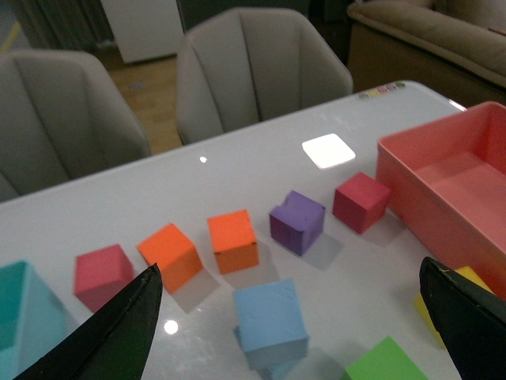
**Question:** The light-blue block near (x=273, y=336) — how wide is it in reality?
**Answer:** The light-blue block near (x=273, y=336) measures 6.1 cm across.

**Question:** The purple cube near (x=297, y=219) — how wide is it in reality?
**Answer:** The purple cube near (x=297, y=219) measures 7.9 cm across.

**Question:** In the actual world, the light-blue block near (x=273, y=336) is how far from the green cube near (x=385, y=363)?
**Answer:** A string stretched from the light-blue block near (x=273, y=336) to the green cube near (x=385, y=363) would measure 11.6 cm.

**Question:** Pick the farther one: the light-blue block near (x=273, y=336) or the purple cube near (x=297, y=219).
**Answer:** Seen from the camera, of the light-blue block near (x=273, y=336) and the purple cube near (x=297, y=219) the further one is the purple cube.

